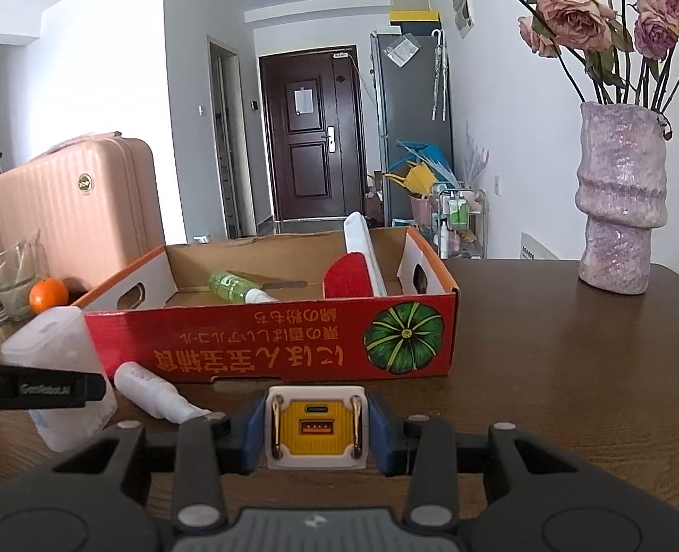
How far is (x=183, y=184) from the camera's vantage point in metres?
2.773

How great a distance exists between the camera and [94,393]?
19.2cm

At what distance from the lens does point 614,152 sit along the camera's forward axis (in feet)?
1.246

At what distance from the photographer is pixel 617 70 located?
0.352 m

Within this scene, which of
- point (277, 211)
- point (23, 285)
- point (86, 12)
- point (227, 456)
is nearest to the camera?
point (227, 456)

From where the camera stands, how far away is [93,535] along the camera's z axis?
0.134 ft

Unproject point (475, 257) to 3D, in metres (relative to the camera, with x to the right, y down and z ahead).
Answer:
(0.723, -0.107, 2.016)

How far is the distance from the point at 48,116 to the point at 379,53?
9.217 feet

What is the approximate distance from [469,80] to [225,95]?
2.616 metres

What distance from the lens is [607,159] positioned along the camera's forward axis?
15.34 inches

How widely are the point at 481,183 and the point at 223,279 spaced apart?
1901mm

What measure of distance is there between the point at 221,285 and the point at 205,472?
415mm

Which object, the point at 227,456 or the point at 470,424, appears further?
the point at 470,424

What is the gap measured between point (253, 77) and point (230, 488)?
4849mm

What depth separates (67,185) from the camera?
47.0 cm

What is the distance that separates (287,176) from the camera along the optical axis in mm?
4801

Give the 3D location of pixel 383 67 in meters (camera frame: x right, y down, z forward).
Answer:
(0.347, -1.586, 2.699)

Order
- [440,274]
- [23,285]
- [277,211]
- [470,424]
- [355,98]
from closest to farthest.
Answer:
[470,424]
[440,274]
[23,285]
[355,98]
[277,211]

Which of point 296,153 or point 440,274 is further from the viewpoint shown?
point 296,153

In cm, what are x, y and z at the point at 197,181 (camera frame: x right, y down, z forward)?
(-113.5, -77.8, 299.8)

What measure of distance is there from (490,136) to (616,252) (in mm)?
1581

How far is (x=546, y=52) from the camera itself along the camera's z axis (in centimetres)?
43.8
